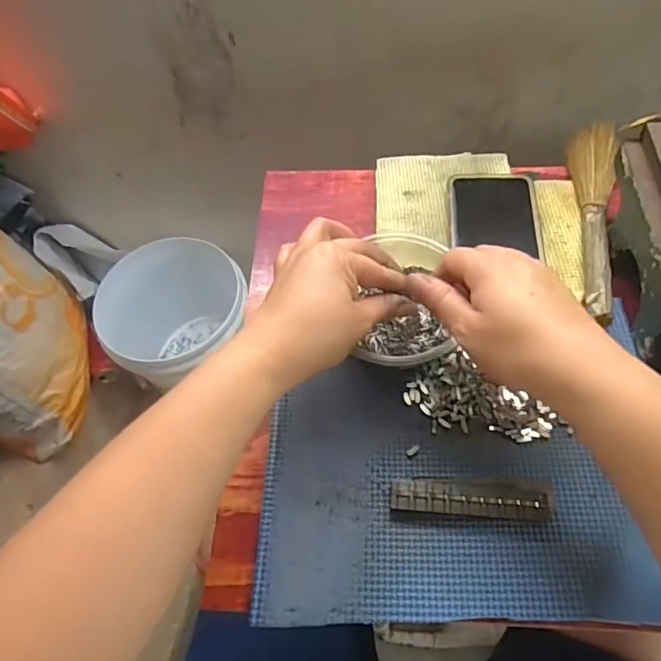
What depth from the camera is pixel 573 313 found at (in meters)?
0.28

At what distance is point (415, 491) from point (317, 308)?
140mm

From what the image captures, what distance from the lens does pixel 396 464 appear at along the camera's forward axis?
0.36 metres

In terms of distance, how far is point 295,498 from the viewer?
358 mm

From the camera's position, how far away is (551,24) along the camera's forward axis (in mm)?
571

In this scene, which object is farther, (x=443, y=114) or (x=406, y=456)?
(x=443, y=114)

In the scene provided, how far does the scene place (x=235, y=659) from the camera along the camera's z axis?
48.9 centimetres

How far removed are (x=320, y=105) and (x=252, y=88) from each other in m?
0.09

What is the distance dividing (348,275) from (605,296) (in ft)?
0.70

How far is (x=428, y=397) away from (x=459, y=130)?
1.416 feet

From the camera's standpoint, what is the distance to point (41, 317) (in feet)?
2.81

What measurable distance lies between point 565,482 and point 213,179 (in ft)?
2.38

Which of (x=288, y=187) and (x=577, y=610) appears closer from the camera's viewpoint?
(x=577, y=610)

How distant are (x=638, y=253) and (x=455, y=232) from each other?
14.1 cm

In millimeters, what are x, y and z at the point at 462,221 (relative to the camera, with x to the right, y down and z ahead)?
(116, -96, 459)

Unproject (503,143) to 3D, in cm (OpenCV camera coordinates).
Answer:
(22.0, -23.7, 66.0)

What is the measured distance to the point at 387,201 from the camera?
499mm

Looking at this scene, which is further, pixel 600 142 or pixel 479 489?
pixel 600 142

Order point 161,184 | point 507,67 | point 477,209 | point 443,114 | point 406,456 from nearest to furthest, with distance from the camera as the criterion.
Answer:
point 406,456 → point 477,209 → point 507,67 → point 443,114 → point 161,184

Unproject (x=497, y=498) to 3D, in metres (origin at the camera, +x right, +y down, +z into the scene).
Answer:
(0.108, 0.109, 0.338)

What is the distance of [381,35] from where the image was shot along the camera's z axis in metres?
0.63

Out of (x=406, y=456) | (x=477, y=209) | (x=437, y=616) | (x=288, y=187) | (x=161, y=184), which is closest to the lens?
(x=437, y=616)

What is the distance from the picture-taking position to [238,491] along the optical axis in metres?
0.37
